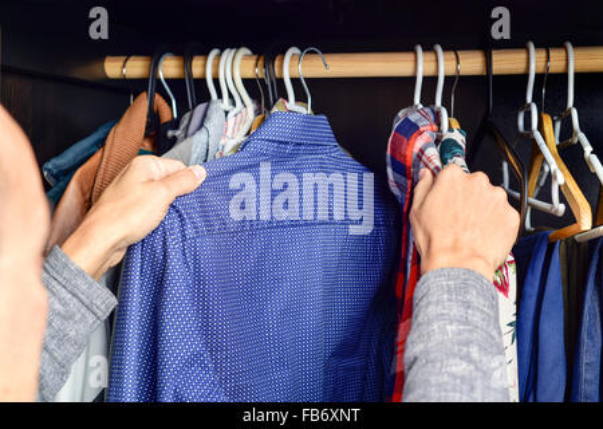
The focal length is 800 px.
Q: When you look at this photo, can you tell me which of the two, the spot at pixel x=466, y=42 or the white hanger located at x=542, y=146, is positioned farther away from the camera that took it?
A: the spot at pixel x=466, y=42
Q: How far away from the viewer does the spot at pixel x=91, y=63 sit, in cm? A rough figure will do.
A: 124 centimetres
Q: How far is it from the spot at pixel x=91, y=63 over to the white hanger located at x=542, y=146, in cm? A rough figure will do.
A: 68 centimetres
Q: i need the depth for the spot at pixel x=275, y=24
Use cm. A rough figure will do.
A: 134 centimetres
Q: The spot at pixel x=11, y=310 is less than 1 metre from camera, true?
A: yes
